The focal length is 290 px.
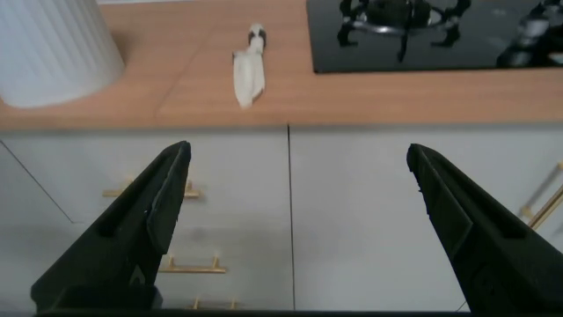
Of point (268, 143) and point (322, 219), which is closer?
point (268, 143)

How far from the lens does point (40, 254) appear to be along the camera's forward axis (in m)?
0.67

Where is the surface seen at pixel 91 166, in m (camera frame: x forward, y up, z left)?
(0.426, -0.013, 0.281)

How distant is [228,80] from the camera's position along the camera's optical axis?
37.6 centimetres

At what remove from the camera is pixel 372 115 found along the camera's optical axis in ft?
1.10

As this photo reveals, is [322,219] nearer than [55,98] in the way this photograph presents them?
No

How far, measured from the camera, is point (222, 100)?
13.74 inches

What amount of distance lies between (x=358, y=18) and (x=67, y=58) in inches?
16.66

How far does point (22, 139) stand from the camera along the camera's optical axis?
0.39 meters

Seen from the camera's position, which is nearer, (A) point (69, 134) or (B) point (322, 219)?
(A) point (69, 134)

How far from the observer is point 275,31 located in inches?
18.09

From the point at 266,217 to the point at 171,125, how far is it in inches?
9.57

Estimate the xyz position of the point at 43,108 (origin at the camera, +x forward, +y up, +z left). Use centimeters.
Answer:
(36.2, 6.3, 30.2)

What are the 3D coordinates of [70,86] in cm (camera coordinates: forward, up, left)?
(36.9, 9.3, 27.2)

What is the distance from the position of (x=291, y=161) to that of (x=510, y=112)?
0.27m

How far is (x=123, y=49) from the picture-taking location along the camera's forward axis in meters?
0.46

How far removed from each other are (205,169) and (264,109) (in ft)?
0.48

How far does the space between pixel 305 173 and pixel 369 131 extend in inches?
4.43

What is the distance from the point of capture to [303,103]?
1.118ft

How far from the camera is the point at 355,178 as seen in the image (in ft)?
1.42

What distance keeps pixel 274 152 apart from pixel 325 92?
10.6 centimetres
